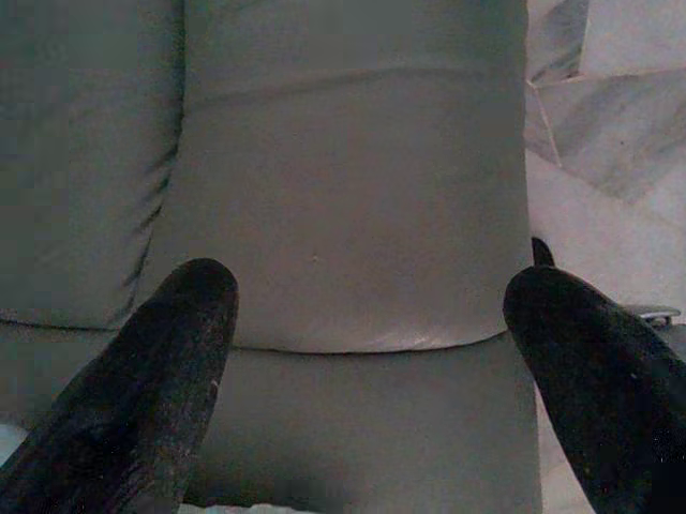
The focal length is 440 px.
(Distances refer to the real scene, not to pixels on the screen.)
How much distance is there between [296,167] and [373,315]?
0.120m

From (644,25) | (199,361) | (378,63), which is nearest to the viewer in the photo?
(199,361)

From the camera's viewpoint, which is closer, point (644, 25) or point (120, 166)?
point (120, 166)

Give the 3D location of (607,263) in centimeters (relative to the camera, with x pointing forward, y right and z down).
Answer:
(60.5, 36.7, 0.9)

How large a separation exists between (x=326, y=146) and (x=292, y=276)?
97 millimetres

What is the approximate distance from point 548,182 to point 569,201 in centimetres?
4.0

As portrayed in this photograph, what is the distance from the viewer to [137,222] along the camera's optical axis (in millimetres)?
359

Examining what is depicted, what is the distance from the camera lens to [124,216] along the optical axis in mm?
358

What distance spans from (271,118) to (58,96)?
0.201m

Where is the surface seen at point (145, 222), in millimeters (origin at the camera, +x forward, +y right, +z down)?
(360, -165, -29)

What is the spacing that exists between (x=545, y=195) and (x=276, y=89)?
1.487 ft

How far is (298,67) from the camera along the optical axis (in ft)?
1.022

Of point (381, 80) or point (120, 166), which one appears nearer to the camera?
point (381, 80)

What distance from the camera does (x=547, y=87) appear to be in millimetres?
613

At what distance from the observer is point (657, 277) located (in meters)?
0.588

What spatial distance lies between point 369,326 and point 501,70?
0.694 feet

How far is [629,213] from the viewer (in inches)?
23.35

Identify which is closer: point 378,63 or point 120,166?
point 378,63

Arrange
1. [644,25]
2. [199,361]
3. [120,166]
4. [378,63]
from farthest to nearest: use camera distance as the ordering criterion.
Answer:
1. [644,25]
2. [120,166]
3. [378,63]
4. [199,361]

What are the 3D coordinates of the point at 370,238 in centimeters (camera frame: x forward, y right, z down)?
(30.4, 1.8, -1.4)

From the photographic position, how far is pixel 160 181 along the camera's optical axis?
37.0 centimetres

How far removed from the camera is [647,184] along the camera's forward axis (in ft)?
1.922

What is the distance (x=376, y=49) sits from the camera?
29.7 cm
